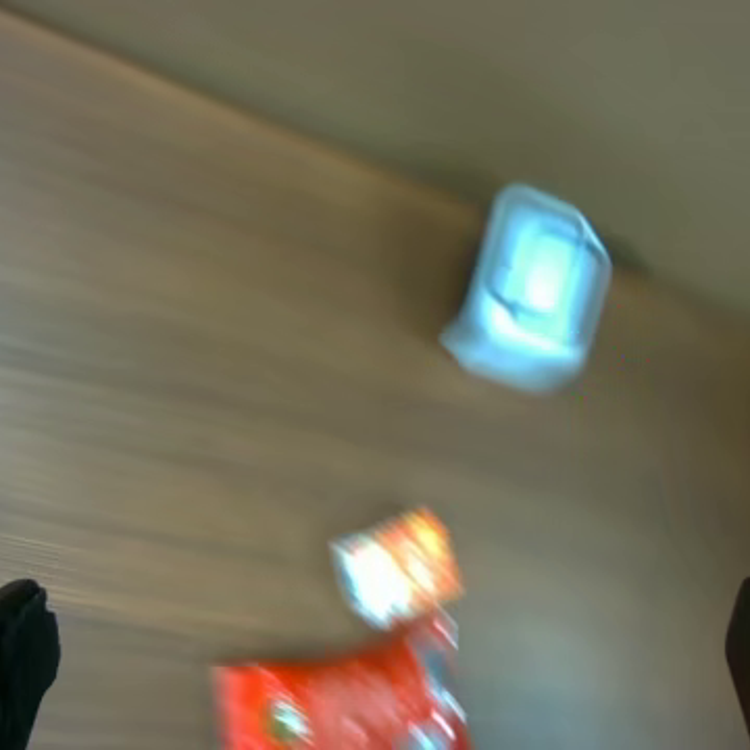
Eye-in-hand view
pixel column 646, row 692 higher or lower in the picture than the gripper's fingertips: lower
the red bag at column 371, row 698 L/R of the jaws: left
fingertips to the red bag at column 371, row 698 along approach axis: 22.6 centimeters
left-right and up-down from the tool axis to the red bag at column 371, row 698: left by 1.4 centimeters, down by 30.3 centimeters
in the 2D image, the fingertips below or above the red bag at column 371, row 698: above
